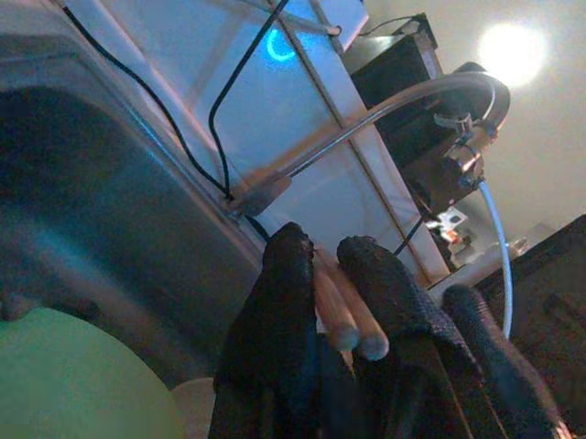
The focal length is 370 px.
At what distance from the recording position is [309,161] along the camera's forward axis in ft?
1.57

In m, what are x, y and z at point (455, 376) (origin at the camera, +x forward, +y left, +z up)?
(0.061, -0.026, -0.025)

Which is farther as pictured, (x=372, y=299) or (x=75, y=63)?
(x=75, y=63)

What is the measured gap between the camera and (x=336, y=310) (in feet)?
0.22

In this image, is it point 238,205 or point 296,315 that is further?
point 238,205

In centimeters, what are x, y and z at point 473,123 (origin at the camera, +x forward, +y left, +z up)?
(33.0, -15.9, 8.8)

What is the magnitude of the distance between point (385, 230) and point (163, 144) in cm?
38.0

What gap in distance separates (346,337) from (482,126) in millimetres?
326

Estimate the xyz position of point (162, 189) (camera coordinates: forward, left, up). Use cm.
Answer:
(40.7, 14.6, 3.4)

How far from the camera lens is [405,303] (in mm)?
68

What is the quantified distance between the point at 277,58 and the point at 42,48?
0.26 meters

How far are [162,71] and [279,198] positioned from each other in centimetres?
23.1

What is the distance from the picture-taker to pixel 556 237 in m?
0.55

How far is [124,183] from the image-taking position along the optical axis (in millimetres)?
387

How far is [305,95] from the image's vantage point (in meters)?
0.49

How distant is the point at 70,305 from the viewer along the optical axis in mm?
365

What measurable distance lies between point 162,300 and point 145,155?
0.593 ft

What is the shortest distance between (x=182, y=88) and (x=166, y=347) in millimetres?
319

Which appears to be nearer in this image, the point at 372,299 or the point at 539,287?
the point at 372,299

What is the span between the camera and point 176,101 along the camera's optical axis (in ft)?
1.50

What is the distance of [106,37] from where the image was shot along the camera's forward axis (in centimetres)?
40.1

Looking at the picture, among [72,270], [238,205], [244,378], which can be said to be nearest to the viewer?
[244,378]

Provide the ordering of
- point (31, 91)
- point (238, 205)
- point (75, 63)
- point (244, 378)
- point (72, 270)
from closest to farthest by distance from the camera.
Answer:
point (244, 378)
point (31, 91)
point (75, 63)
point (72, 270)
point (238, 205)
